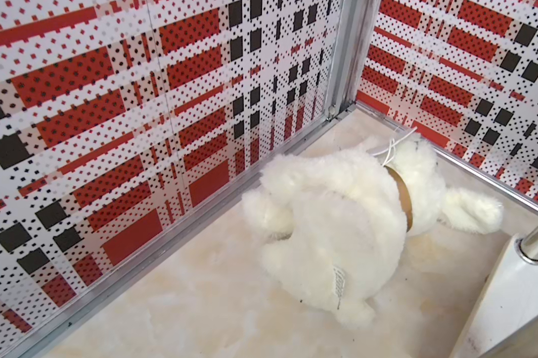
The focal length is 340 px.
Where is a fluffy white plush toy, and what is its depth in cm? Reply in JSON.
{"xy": [333, 208], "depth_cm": 27.9}
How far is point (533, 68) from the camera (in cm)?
44.8
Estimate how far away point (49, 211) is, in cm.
29.3
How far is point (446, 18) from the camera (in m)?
0.471
